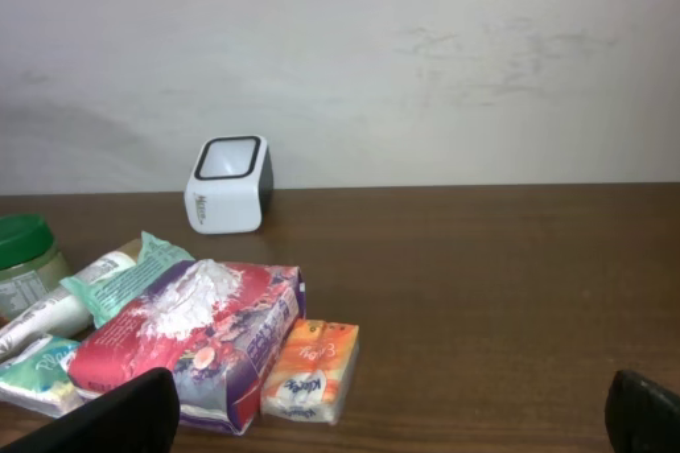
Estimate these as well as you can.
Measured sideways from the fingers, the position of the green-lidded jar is 12.7 inches left.
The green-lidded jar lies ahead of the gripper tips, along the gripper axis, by 9.8 inches.
